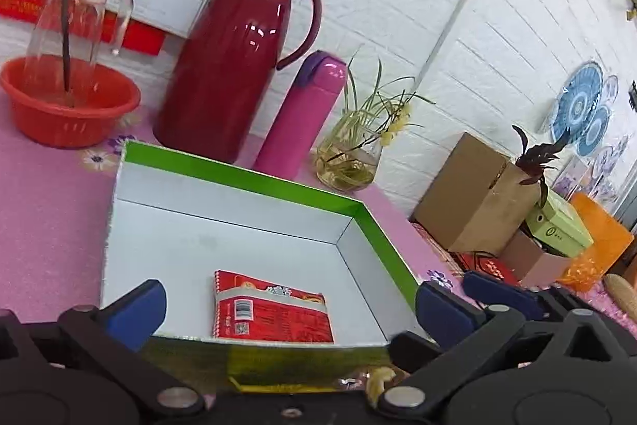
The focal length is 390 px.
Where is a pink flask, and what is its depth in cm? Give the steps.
Pixel: (317, 86)
Endpoints: (281, 106), (322, 126)
Span in the image = sqrt((322 - 281)^2 + (126 - 106)^2) = 46 px
Actual span ≈ 6.1 cm
Distance = focal length * actual span / span in the image = 390 * 6.1 / 46 = 51.7 cm
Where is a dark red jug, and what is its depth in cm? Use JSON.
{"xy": [229, 60], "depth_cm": 47.0}
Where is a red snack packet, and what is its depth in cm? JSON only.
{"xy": [254, 309], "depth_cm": 29.0}
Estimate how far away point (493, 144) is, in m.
0.913
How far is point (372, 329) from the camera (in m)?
0.372
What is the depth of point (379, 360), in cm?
26.6
